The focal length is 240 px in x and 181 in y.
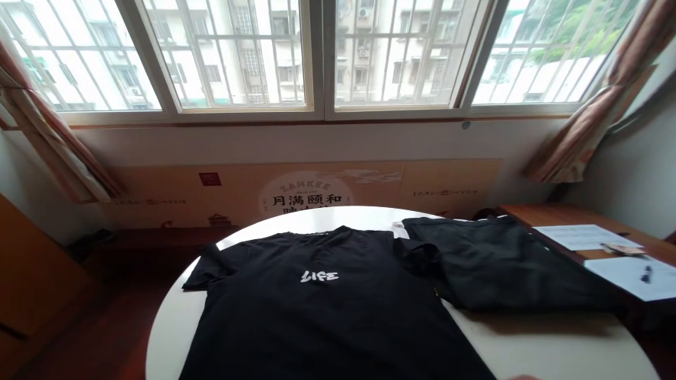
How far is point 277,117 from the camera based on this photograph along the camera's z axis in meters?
1.31

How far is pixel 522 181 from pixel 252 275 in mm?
1824

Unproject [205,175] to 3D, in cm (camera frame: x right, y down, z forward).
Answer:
(-77.2, -10.7, 140.4)

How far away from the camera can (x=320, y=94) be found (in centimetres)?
129.9

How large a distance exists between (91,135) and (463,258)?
1766 millimetres

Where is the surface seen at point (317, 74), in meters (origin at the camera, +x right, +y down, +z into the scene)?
(-0.099, -0.689, 1.262)

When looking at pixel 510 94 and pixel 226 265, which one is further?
pixel 510 94

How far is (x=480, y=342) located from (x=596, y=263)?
967mm

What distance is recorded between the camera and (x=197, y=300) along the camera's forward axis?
15.32 inches

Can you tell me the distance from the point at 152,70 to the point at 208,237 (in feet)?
4.03

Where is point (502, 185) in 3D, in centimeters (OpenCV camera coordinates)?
(104.3, -1.8, 167.2)

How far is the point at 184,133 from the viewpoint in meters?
1.31

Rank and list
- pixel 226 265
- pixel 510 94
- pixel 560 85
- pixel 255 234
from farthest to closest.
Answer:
pixel 510 94 > pixel 560 85 > pixel 255 234 > pixel 226 265

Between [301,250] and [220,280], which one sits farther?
[301,250]

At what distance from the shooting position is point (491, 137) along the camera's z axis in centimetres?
152.0

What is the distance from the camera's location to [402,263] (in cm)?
50.5

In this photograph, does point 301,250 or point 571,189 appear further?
point 571,189

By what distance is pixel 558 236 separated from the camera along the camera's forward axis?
112.9 cm

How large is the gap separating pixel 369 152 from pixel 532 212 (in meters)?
1.00

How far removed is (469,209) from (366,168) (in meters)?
0.85

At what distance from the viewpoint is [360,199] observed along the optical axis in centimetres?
158.0

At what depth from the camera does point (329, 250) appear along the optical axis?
0.55 meters

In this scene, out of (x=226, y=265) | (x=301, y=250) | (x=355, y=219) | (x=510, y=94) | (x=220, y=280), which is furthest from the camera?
(x=510, y=94)
